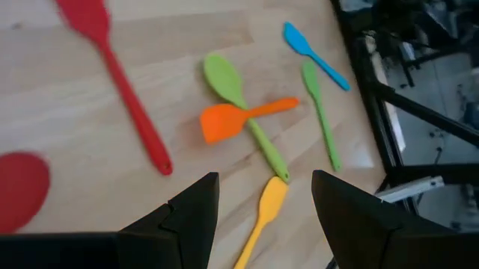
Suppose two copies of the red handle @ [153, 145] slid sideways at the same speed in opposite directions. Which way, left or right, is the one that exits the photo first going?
Left.
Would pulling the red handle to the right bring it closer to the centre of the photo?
Yes.
